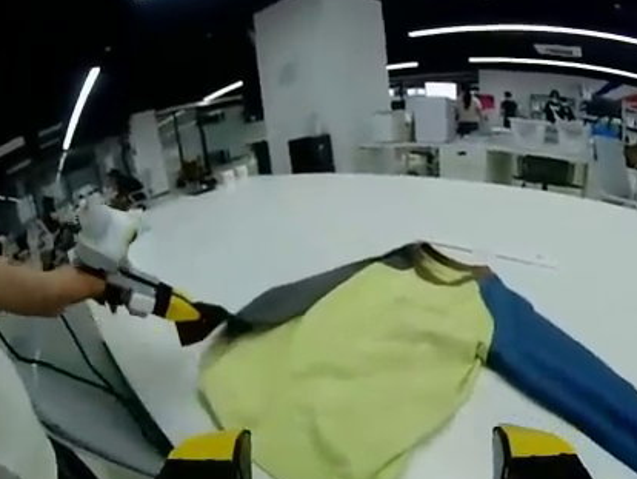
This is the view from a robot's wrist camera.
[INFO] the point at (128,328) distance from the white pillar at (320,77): 2.99 m
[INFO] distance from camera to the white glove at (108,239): 0.32 m
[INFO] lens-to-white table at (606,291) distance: 0.37 m
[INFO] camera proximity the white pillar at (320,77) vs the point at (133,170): the white pillar at (320,77)
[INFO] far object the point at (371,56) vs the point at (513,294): the point at (371,56)
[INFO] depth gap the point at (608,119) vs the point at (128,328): 3.22 m
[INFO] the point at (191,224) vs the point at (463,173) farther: the point at (463,173)
